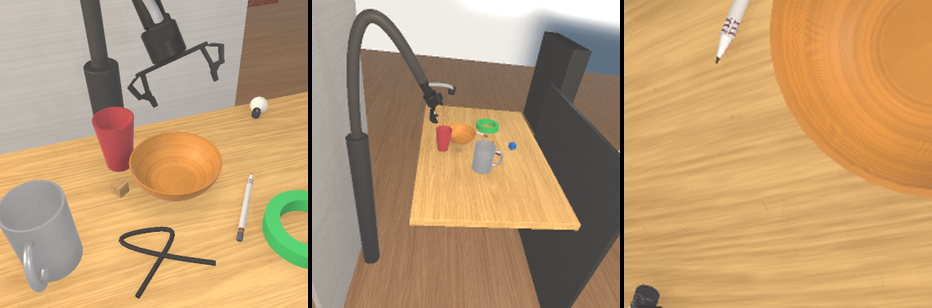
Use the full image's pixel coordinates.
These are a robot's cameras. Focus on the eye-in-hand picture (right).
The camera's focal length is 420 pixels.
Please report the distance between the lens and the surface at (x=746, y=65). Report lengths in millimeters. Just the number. 247
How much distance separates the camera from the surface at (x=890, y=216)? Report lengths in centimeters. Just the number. 21.5
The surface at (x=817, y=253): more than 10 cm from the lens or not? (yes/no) Yes.
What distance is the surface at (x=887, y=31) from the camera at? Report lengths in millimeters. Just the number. 211
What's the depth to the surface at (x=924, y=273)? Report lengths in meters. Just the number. 0.207
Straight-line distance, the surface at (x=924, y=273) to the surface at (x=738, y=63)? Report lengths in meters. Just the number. 0.159
